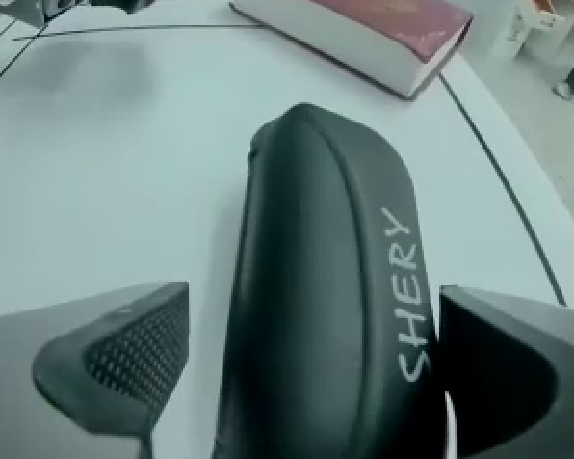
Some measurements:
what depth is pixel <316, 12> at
7.4 inches

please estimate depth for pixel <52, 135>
6.7 inches

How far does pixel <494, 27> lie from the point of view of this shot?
59.8 inches

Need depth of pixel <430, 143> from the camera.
7.4 inches

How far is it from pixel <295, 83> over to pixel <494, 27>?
96.2 inches

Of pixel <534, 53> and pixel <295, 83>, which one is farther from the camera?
pixel <534, 53>

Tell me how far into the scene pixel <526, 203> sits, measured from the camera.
6.7 inches

